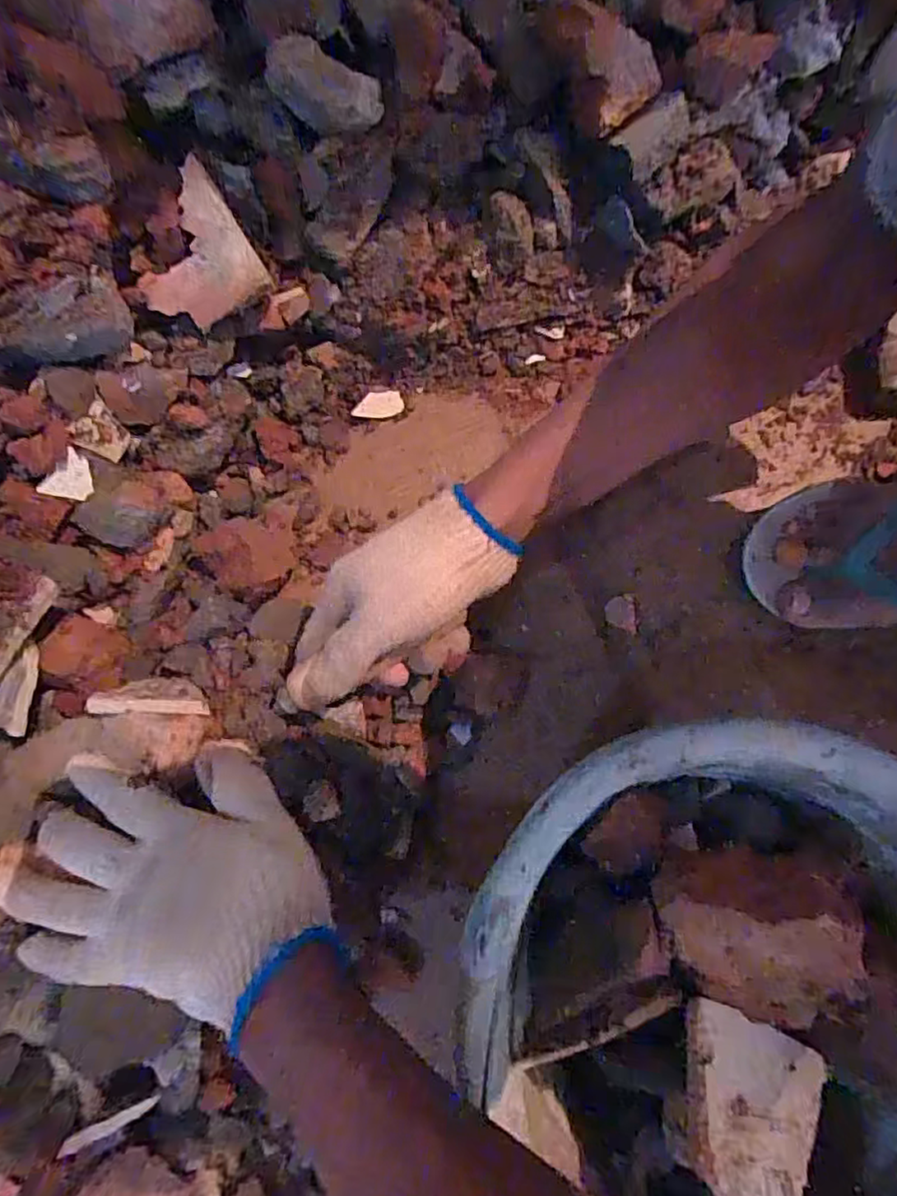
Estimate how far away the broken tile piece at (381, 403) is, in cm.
50.8
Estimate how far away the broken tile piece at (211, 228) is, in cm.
39.4
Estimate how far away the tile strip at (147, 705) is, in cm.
40.3
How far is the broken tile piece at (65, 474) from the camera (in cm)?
40.9
